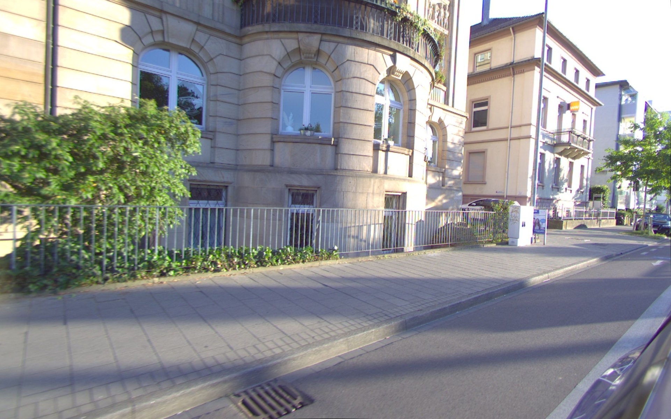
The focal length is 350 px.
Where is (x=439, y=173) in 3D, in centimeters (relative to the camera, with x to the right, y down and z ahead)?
(488, -142, 1566)

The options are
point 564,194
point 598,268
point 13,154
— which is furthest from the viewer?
point 564,194

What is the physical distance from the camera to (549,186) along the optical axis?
77.6 ft

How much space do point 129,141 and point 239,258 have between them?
2337mm

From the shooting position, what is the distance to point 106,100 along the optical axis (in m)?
4.80

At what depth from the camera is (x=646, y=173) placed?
759 inches

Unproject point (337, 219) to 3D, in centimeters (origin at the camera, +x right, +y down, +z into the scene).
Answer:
(17, 36, 916)

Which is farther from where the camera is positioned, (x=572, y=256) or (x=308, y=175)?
(x=572, y=256)

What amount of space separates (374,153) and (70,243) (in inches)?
280

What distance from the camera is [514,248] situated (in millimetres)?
10434

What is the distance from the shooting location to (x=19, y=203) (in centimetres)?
404

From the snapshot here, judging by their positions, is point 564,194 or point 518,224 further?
point 564,194

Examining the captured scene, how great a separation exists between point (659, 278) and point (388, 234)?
631cm

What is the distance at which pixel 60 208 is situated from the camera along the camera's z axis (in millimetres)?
4440

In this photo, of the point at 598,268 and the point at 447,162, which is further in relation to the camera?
the point at 447,162

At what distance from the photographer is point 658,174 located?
1898cm

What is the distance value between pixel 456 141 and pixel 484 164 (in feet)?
30.2

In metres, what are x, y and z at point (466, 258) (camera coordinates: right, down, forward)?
(3.29, 1.25, 8.44)

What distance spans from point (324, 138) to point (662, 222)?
24526 millimetres

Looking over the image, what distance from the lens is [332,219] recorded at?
9.03 metres

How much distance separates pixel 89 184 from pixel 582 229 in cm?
2316

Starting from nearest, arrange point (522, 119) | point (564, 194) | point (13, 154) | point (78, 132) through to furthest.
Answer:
point (13, 154) → point (78, 132) → point (522, 119) → point (564, 194)

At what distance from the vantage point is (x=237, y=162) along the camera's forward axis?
31.4 ft
